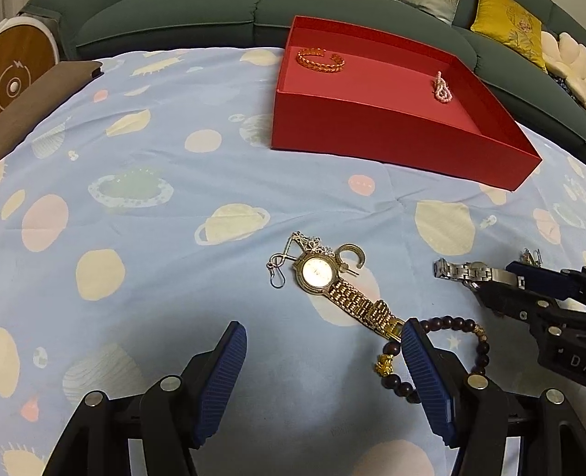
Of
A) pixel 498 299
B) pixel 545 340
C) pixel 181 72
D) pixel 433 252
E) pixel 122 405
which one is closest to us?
pixel 122 405

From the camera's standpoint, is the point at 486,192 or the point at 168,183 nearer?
the point at 168,183

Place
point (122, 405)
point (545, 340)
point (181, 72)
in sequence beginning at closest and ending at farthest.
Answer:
point (122, 405) < point (545, 340) < point (181, 72)

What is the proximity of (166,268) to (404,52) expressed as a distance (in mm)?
400

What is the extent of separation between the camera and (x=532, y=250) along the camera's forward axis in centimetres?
18.4

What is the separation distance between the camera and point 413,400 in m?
0.12

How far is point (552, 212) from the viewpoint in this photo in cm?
22.1

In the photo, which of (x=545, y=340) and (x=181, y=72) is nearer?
(x=545, y=340)

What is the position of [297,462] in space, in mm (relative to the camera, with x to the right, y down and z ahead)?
(-1, 103, 102)

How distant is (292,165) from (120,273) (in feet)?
0.45

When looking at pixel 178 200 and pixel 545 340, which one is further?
pixel 178 200

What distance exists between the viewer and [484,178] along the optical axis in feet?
0.71

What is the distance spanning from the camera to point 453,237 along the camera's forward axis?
7.14 inches

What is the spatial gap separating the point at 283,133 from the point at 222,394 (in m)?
0.17

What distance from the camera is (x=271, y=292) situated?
149mm

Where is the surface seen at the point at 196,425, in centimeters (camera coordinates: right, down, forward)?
(-2.8, 5.0, 6.2)

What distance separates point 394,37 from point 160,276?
0.40 metres

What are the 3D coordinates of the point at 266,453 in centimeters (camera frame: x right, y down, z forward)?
(-1.5, 9.8, 10.4)

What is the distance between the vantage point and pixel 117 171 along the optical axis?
0.614 feet

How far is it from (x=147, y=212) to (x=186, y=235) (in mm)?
36

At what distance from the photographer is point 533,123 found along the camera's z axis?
2.394ft

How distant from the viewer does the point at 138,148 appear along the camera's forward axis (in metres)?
0.20

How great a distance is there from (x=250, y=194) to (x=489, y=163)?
19.8 centimetres
